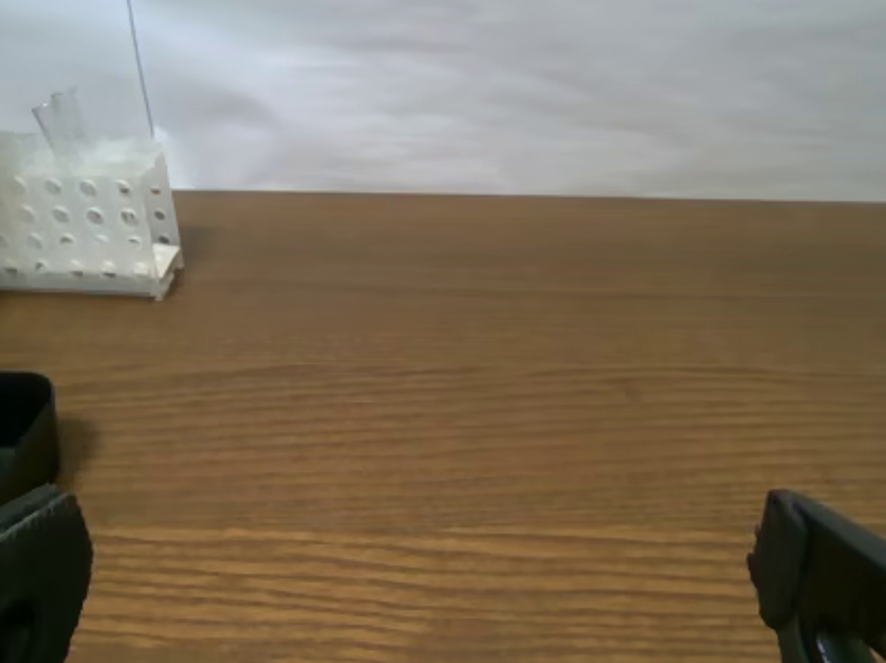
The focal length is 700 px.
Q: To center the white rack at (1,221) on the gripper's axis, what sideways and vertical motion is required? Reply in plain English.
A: To line the gripper up with the white rack at (1,221) in its own frame, it should move 28 centimetres to the left and 8 centimetres down.
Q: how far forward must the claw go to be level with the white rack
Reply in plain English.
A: Looks like 34 centimetres.
